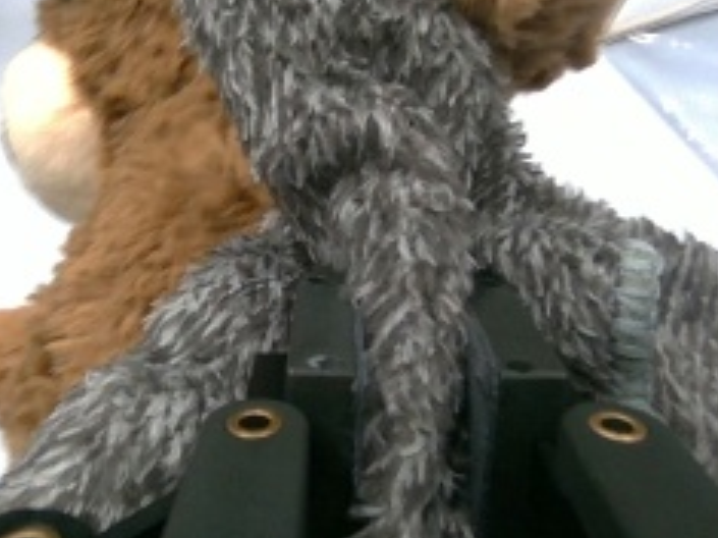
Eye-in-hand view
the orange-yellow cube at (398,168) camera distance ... No orange-yellow cube visible
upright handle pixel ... Can't see any upright handle
